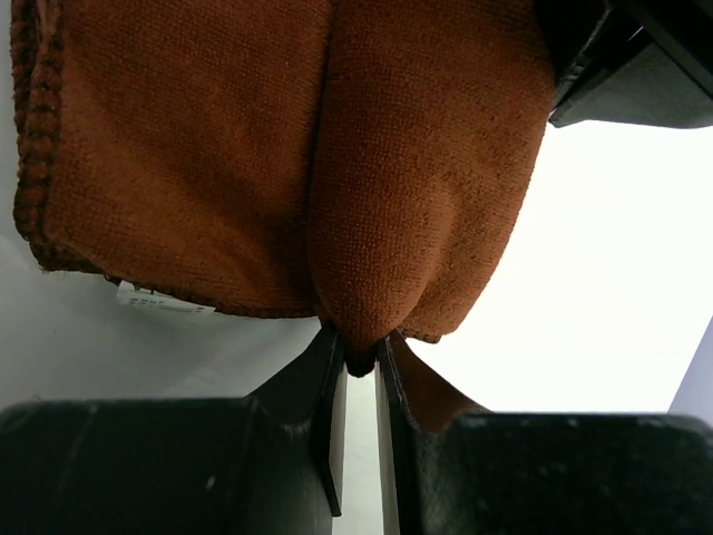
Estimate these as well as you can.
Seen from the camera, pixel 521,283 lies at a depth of 25 centimetres.
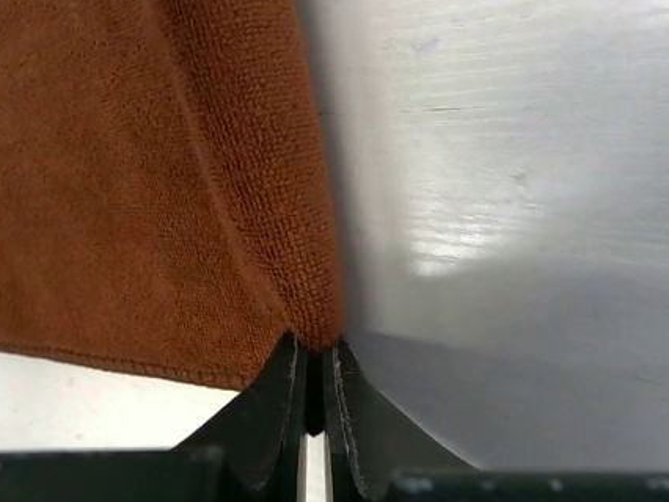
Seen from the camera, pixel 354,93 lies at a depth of 13 centimetres.
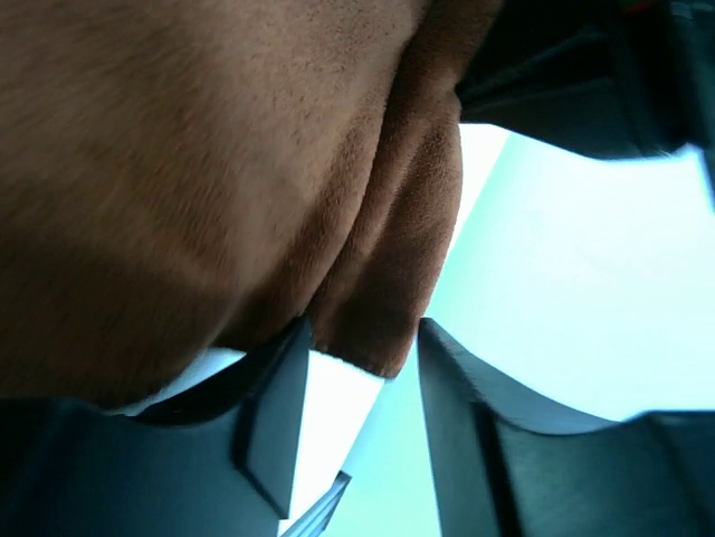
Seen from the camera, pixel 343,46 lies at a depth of 10 centimetres.
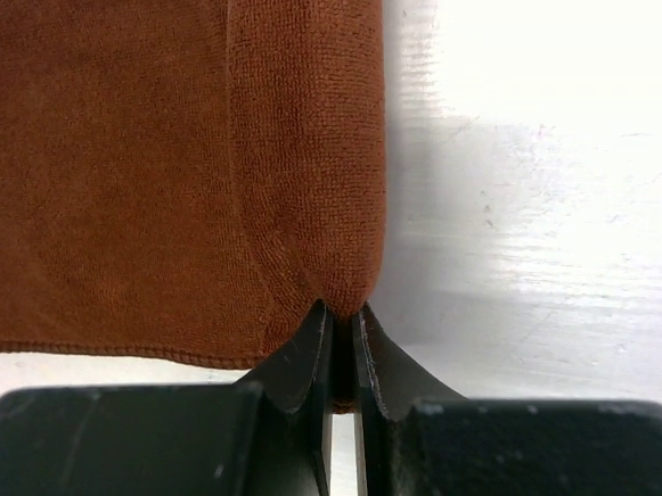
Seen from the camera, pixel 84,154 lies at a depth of 18 centimetres.
